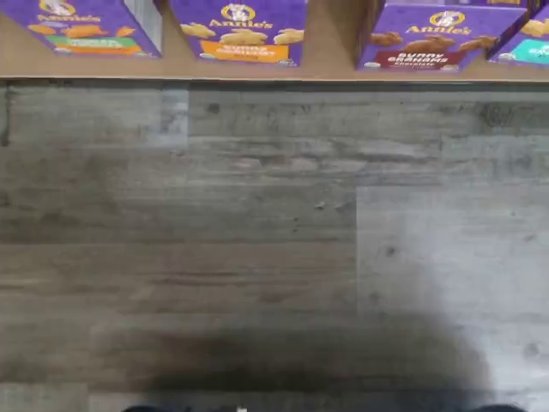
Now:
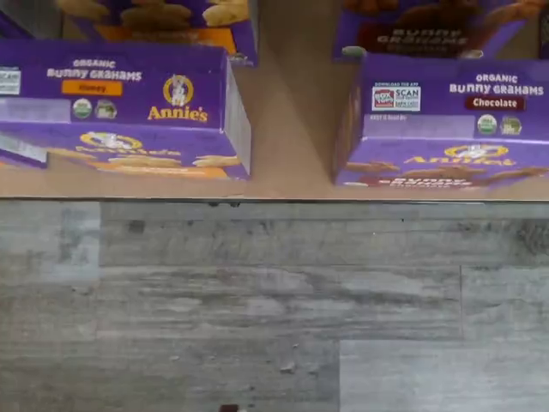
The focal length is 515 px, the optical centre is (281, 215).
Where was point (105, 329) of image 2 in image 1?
[193, 179]
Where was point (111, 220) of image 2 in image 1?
[195, 103]
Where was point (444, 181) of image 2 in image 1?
[430, 57]
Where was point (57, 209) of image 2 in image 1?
[157, 96]
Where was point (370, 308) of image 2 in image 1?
[377, 165]
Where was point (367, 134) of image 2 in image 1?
[388, 1]
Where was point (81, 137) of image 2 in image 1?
[222, 10]
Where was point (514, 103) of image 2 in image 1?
out of view
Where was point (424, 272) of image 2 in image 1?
[415, 140]
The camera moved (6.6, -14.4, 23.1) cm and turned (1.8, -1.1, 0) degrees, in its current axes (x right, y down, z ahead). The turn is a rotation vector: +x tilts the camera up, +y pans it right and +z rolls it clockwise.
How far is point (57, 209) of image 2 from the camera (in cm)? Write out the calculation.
Match in image 1: (157, 96)
Lens distortion: small
Corrected for the turn = (157, 96) rotated by (-1.8, 1.1, 0) degrees = (168, 113)
Disparity in x = 168 − 57 = 111 px
Pixels from centre = 168 − 281 = -113 px
Depth = (focal length × move right − pixels from centre × move ahead) ÷ disparity = (515 × 6.6 − (-113) × 23.1) ÷ 111 = (3399 − (-2610.3)) ÷ 111 = 6009.3 ÷ 111 = 54.1 cm
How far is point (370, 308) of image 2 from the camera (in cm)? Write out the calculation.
Match in image 1: (377, 165)
Lens distortion: small
Corrected for the turn = (377, 165) rotated by (-1.8, 1.1, 0) degrees = (387, 181)
Disparity in y = 181 − 308 = -127 px
Pixels from centre = 181 − 215 = -34 px
Depth = (focal length × move down − pixels from centre × move ahead) ÷ disparity = (515 × (-14.4) − (-34) × 23.1) ÷ (-127) = (-7416 − (-785.4)) ÷ (-127) = -6630.6 ÷ (-127) = 52.2 cm
